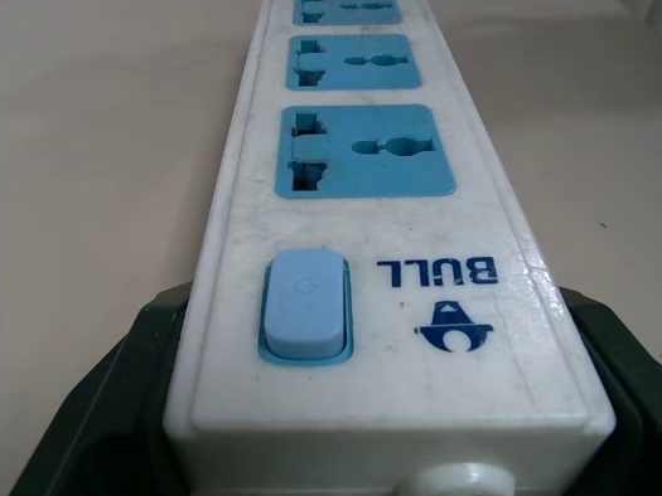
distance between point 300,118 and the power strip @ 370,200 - 3.2 centimetres.
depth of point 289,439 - 6.0 centimetres.
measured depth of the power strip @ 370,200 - 8.5 centimetres.
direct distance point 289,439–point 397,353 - 1.8 centimetres.
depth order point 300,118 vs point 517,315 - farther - Point 300,118.
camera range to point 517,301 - 7.1 centimetres.
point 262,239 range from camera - 7.9 centimetres.
